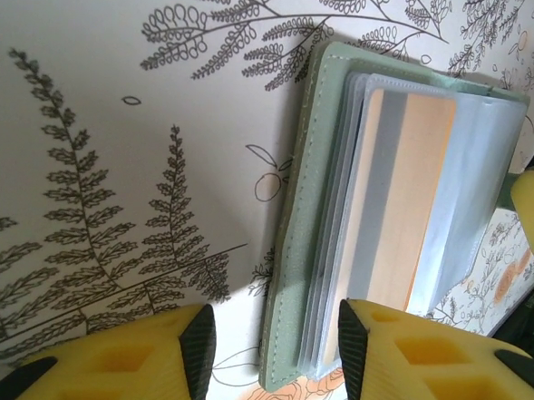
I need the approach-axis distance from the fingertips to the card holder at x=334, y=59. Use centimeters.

About 2.1cm along the axis.

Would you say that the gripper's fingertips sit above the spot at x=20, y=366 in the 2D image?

Yes.

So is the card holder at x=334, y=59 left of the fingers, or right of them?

Right, as far as I can tell.

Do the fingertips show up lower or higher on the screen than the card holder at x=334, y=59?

The fingertips are lower in the camera image.

